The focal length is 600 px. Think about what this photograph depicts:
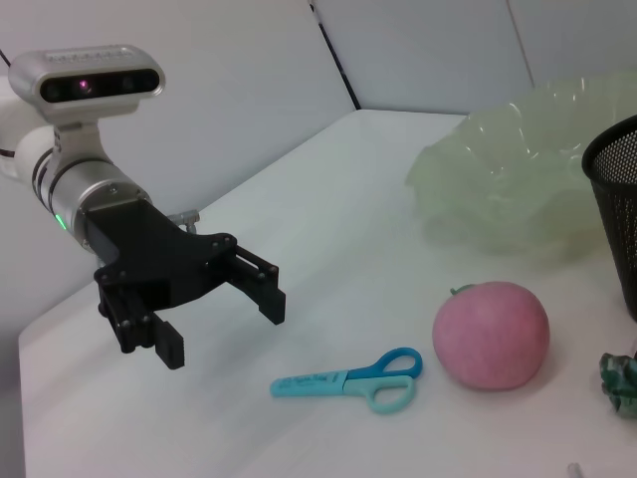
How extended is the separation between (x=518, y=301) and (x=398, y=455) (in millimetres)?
113

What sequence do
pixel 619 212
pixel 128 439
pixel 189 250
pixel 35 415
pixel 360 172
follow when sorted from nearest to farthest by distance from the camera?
pixel 619 212
pixel 189 250
pixel 128 439
pixel 35 415
pixel 360 172

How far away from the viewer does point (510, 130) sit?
1.871 feet

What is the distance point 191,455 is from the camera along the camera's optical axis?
43.8 centimetres

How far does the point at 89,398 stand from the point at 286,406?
24.1cm

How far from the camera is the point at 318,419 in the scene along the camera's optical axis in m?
0.41

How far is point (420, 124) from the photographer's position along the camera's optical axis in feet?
2.60

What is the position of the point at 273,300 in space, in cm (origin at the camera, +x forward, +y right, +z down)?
(38.3, -3.3, 3.8)

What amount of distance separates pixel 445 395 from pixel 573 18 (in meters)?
0.35

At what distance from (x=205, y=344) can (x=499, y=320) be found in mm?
313

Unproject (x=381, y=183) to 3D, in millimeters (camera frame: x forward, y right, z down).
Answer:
(689, 65, -65)

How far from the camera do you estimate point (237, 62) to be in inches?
34.51

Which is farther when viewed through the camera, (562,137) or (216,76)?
(216,76)

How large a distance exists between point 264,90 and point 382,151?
0.24 metres

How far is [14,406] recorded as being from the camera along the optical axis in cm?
82.6

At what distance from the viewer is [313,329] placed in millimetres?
504

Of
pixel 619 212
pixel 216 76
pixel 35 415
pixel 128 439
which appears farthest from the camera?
pixel 216 76

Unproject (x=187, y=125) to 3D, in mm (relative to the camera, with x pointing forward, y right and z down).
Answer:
(867, -197, -164)

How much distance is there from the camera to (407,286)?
0.49m

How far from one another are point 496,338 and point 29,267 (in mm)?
687

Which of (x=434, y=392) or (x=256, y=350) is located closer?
(x=434, y=392)

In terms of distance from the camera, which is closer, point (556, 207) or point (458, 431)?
point (458, 431)

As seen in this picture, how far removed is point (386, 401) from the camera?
0.40 m
